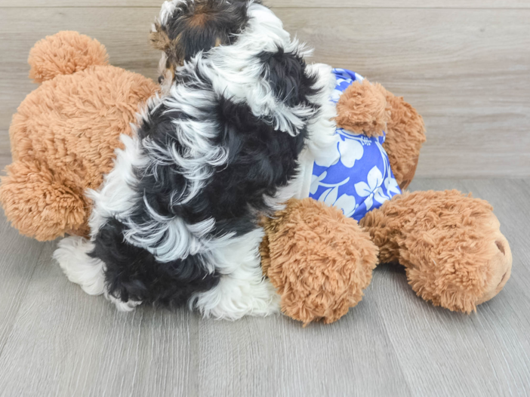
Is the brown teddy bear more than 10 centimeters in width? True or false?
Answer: True
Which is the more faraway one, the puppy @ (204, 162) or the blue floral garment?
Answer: The blue floral garment
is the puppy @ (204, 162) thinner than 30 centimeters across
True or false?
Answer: True
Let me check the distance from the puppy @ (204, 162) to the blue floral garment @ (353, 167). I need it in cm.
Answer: 15.8 centimeters
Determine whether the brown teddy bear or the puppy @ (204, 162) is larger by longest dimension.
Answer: The brown teddy bear
